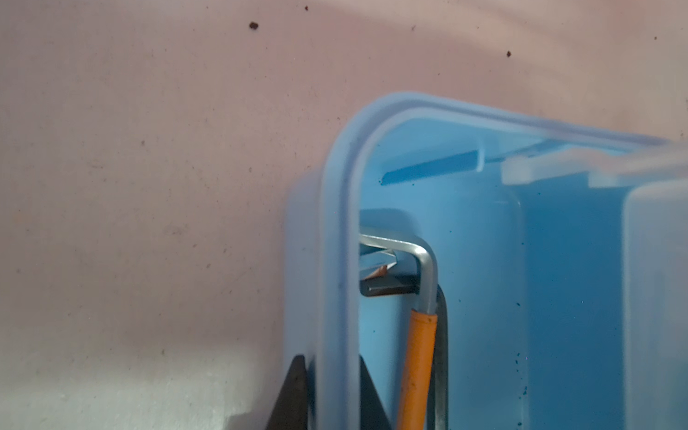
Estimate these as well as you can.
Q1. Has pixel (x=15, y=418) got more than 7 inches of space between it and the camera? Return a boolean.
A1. False

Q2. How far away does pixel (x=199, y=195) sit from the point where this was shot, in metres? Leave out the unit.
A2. 0.116

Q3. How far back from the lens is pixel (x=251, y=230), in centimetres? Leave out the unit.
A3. 12.5

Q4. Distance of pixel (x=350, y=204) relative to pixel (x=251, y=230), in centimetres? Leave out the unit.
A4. 6.9

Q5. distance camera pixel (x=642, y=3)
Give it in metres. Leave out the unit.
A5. 0.247

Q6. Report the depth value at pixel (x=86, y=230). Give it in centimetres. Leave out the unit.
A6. 10.2

